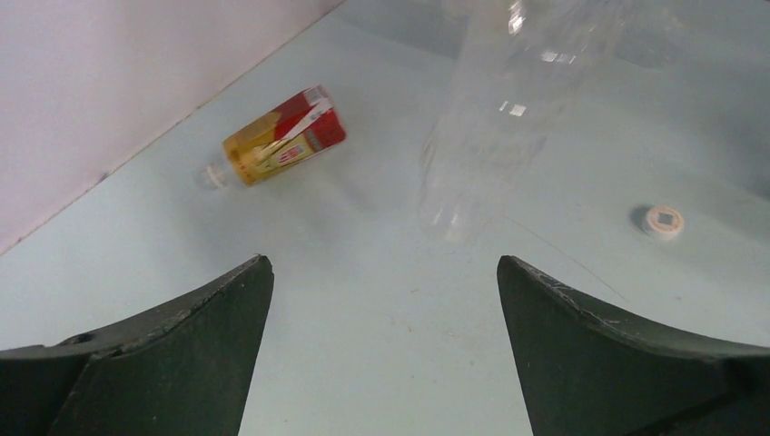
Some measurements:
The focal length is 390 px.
In 3D, how far are the fingertips from the bottle at pixel (511, 118)?
14.7 inches away.
Compute the distance along the gripper's forward axis from the finger tips to the white cap at pixel (664, 222).
Looks like 5.7 inches.
Left of the end effector or right of it, where's the white cap at pixel (664, 222)?
My answer: right.
